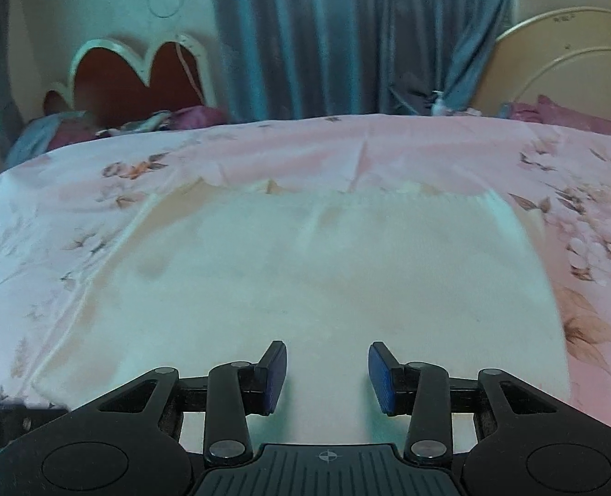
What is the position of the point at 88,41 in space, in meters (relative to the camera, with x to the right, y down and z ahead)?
(-1.320, -1.251, 1.465)

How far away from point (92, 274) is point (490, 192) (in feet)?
1.377

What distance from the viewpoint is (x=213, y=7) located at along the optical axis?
1269mm

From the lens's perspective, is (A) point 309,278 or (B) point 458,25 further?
(B) point 458,25

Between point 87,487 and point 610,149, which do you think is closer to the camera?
point 87,487

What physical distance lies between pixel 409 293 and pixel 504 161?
26.4 cm

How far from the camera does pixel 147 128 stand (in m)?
1.487

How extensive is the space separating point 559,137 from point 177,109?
5.700ft

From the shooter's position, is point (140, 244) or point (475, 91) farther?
point (475, 91)

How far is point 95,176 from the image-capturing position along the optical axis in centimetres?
47.4

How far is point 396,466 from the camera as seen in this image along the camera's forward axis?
50 mm

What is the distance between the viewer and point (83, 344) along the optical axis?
22.9 cm

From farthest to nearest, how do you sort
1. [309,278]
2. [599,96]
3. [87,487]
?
[599,96] > [309,278] > [87,487]

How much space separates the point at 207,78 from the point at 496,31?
4.468 ft

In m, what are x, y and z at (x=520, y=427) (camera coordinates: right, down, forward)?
(0.044, 0.036, 0.053)

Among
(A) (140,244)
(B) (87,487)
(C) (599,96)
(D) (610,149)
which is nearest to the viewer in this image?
(B) (87,487)

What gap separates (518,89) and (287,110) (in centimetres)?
109.5

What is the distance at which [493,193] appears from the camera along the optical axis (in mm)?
318

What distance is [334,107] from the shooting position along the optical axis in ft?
4.926

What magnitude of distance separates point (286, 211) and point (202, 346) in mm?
159

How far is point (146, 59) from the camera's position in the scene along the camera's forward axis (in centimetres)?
149.7

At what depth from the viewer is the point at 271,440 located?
0.494 ft

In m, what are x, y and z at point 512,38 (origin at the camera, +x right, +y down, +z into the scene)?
(0.872, -0.934, 1.082)
